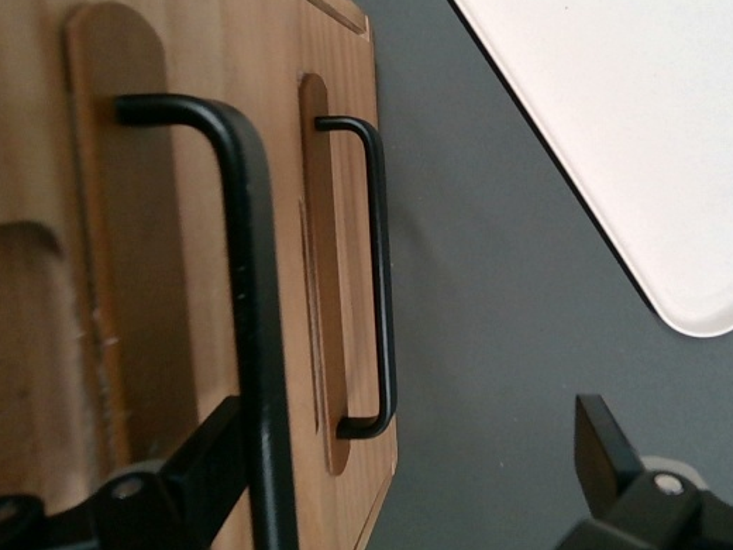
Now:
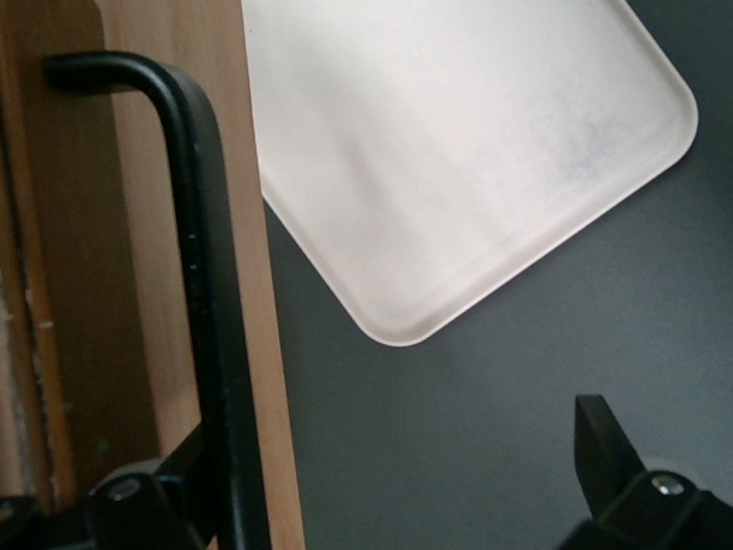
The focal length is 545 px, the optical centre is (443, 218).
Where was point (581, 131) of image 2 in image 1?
out of view
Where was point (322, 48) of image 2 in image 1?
[644, 32]
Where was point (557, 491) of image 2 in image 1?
out of view
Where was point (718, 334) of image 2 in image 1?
out of view
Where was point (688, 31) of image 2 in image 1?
out of view
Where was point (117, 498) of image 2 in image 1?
on the gripper
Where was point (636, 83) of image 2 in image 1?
out of view
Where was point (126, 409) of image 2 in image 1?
moved
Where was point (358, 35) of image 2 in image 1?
[685, 21]
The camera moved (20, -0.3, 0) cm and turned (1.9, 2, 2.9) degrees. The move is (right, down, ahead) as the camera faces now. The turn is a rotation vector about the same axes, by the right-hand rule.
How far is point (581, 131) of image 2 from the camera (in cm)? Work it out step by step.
Match in image 1: out of view, so can't triangulate
Estimated depth: about 36.0 cm
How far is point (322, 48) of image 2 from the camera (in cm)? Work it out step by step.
Match in image 1: (644, 32)
Lens distortion: small
With the camera's turn undone = (644, 32) rotated by (-1.9, -2, -2.9) degrees = (612, 45)
Disparity in x = 612 - 322 = 290 px
Pixels from centre = 612 - 443 = 169 px
Depth = (focal length * move right - pixels from centre * move ahead) / disparity = (545 * 20 - 169 * 0) / 290 = (10900 - 0) / 290 = 10900 / 290 = 37.6 cm
